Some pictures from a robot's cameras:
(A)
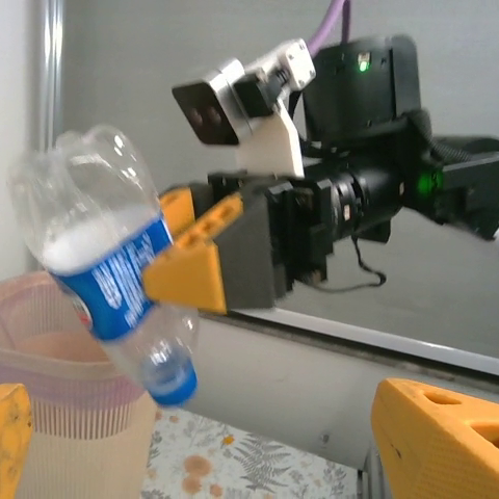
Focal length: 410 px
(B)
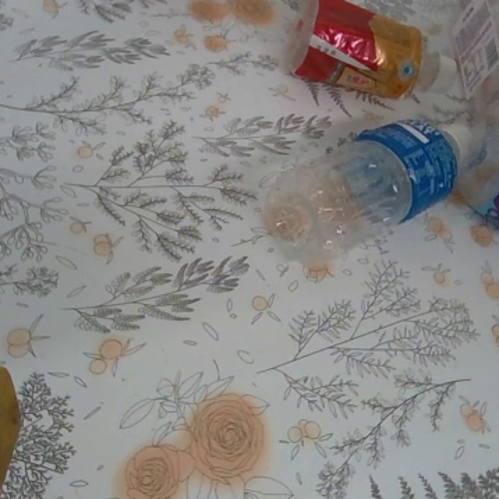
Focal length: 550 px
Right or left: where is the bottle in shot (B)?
Right

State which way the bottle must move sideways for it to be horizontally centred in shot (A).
Right

